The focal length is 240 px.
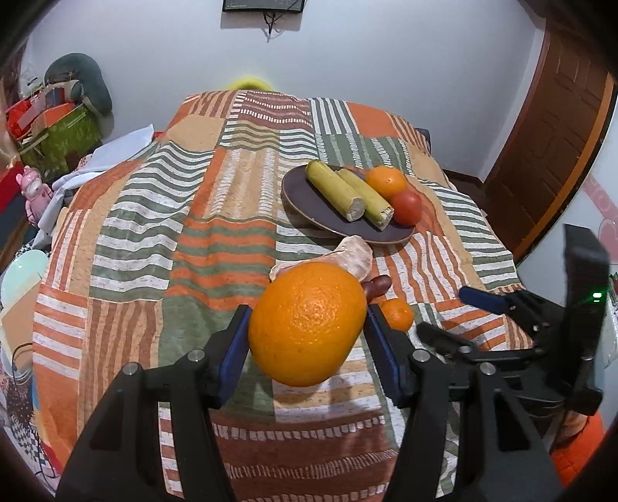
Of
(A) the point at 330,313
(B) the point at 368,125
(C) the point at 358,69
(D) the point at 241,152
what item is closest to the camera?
(A) the point at 330,313

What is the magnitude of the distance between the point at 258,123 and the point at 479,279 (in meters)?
0.508

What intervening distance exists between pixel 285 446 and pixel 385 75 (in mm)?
1597

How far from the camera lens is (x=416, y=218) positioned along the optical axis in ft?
0.979

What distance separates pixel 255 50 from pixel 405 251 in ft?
4.175

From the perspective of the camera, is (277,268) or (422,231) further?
(422,231)

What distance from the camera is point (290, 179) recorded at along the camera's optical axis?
32.3 cm

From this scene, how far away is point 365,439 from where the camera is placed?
138mm

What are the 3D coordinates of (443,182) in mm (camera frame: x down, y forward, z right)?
(-162, 489, 321)

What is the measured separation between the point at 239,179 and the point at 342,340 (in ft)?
0.992

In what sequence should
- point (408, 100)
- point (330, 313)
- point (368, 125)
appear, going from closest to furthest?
point (330, 313) < point (368, 125) < point (408, 100)

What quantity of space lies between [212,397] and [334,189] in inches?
10.85

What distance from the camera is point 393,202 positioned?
0.993 feet

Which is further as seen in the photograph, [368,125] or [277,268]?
[368,125]

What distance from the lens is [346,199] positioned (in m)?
0.285

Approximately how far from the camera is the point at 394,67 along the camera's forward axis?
103.6 centimetres

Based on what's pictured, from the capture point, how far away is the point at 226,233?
253 mm

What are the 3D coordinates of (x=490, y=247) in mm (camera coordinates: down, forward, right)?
(-6, 343, 331)

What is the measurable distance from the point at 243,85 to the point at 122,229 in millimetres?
1179

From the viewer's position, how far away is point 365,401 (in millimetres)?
162

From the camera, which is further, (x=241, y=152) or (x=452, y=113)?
(x=452, y=113)

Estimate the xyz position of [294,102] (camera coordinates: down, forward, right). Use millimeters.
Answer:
(-400, 550, -40)

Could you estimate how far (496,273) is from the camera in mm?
305
